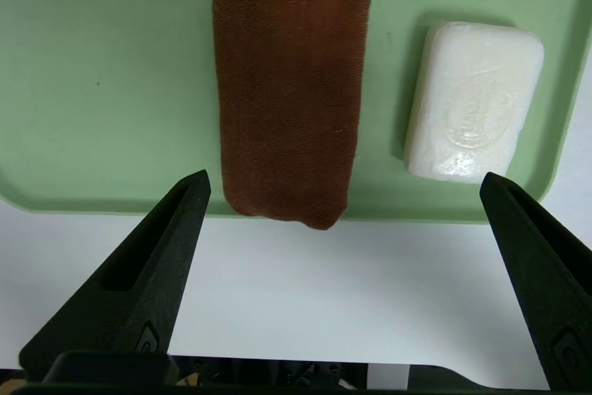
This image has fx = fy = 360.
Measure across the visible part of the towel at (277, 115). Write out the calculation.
True span ≈ 7.4 cm
Edge pixels: (219, 115), (359, 115)
Span in the image = 359 − 219 = 140 px
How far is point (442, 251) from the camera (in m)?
0.259
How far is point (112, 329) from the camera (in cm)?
6.2
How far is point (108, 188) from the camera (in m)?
0.253
